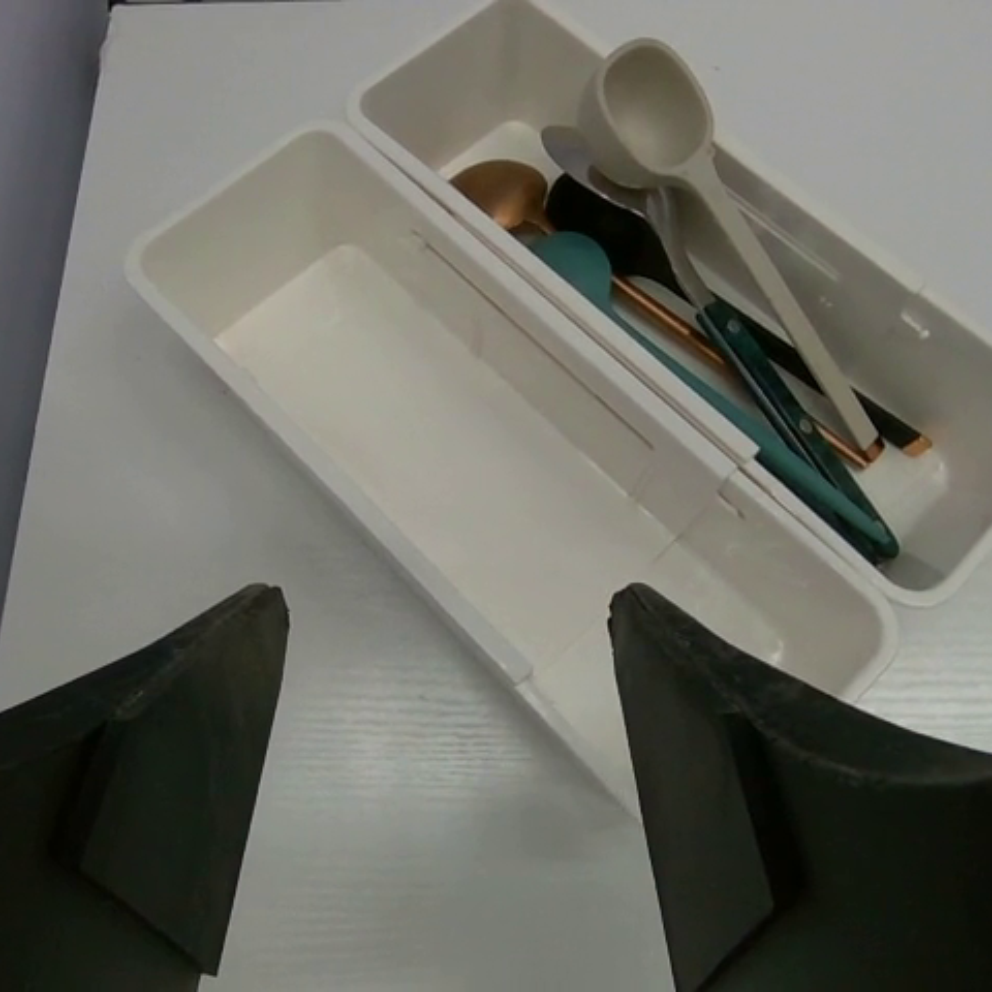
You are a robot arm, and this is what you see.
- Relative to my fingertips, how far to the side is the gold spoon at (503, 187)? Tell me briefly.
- I'd say 1.7 cm to the right.
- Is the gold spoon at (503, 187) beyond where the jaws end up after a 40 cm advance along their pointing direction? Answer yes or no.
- No.
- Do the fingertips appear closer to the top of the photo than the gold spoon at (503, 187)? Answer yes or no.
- No.
